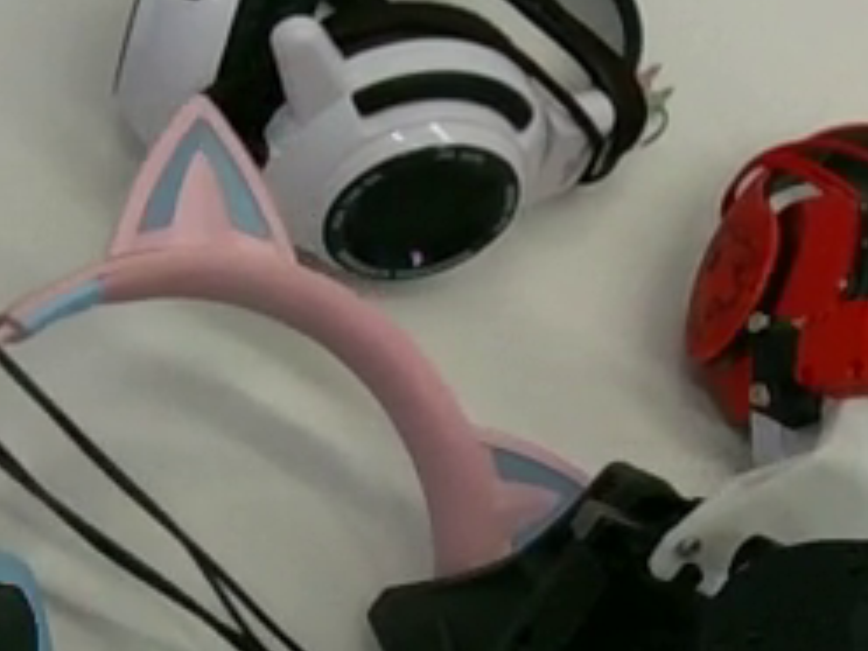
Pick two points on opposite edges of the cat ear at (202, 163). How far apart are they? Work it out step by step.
Physical span ≈ 3.7 cm
Edges: (201, 244), (204, 101)
Span in pixels = √((204 − 201)² + (244 − 101)²) = 143 px
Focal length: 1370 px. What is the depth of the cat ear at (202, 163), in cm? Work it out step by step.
Distance from the camera = focal length × physical span / span in pixels = 1370 × 3.7 / 143 = 35.4 cm
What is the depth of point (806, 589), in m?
0.244
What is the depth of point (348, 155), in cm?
41.1
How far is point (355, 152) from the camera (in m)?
0.410
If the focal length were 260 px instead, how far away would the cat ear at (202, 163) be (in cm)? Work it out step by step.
Distance from the camera = focal length × physical span / span in pixels = 260 × 3.7 / 143 = 6.7 cm
